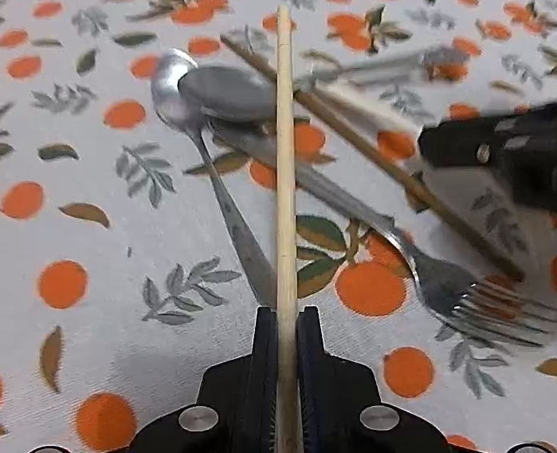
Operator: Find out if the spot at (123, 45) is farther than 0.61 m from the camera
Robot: Nope.
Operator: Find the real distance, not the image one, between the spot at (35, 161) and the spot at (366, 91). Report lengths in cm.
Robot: 17.3 cm.
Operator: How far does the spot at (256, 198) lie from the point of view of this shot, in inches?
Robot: 8.1 in.
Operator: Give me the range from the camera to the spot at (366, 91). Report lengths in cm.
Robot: 25.4 cm.
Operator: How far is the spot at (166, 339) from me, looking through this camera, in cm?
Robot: 16.7 cm.
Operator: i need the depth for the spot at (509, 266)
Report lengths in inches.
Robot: 7.7 in.
